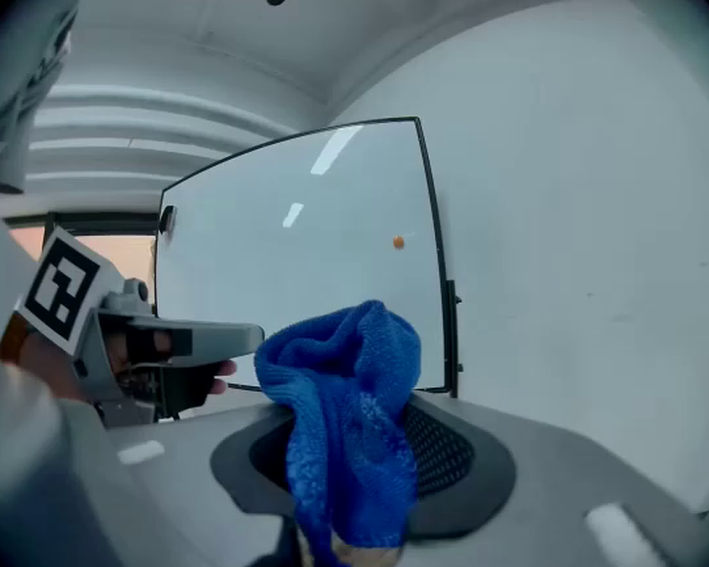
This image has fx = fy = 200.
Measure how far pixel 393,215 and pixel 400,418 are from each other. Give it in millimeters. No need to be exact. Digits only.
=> 547
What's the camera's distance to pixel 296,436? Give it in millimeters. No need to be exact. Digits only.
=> 70
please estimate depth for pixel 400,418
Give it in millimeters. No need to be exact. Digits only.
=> 83
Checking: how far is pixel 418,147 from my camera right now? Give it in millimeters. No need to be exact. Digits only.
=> 554
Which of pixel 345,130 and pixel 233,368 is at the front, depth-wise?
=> pixel 233,368
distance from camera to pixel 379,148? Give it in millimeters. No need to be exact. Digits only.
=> 572
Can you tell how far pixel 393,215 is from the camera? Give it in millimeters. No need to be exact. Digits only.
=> 554
